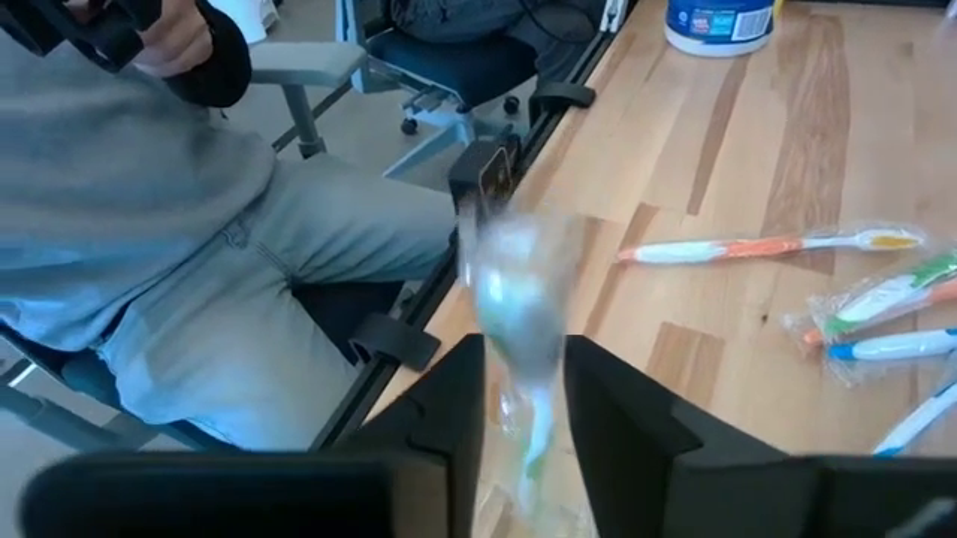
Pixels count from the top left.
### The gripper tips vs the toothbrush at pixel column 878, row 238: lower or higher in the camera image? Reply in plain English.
In the camera image, the gripper tips appear lower than the toothbrush at pixel column 878, row 238.

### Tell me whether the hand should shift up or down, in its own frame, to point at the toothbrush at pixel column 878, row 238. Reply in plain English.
In the gripper frame, pointing straight at the toothbrush at pixel column 878, row 238 requires the gripper to move down.

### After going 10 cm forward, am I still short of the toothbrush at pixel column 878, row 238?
Yep.

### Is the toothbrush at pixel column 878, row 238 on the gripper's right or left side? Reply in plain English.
Compared with the jaws, the toothbrush at pixel column 878, row 238 is off to the right.

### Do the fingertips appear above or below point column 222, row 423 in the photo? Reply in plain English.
In the photo, the fingertips are above point column 222, row 423.

